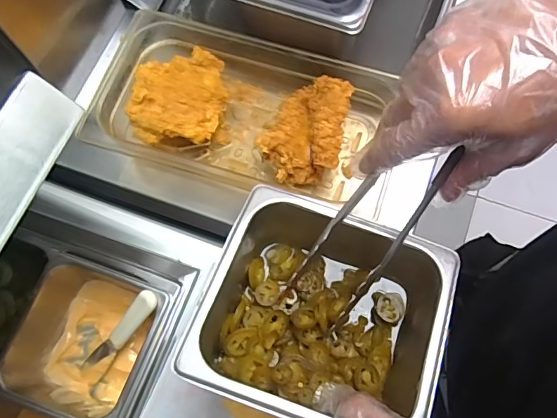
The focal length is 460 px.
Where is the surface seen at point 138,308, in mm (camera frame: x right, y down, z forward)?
(-162, 117, 537)

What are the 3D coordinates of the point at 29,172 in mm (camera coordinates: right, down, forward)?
(-150, -21, 290)

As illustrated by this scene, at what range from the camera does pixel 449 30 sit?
0.256 meters

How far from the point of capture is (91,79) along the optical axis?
566mm

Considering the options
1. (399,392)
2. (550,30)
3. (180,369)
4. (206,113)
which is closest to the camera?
(550,30)

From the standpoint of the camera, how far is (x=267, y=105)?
55.1 centimetres

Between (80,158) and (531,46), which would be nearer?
(531,46)

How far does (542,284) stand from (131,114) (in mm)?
431

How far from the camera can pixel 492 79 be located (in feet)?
0.780

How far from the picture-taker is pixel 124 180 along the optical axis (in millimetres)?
541

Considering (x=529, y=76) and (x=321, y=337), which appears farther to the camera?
(x=321, y=337)

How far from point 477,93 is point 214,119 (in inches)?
13.02

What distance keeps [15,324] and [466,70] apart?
24.77 inches

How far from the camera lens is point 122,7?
0.580m

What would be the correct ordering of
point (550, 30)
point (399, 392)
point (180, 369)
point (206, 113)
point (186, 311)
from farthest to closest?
point (186, 311) → point (206, 113) → point (399, 392) → point (180, 369) → point (550, 30)

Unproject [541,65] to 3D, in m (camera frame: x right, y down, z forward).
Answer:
(0.134, -0.072, 0.231)

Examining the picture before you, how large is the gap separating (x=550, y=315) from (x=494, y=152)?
12.2 centimetres

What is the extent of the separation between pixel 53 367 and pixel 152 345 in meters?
0.164

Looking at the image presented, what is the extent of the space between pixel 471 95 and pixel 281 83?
13.71 inches

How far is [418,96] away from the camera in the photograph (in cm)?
26.2

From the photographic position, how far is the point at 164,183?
0.537m

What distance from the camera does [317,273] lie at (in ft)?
1.310

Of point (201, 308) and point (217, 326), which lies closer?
point (201, 308)
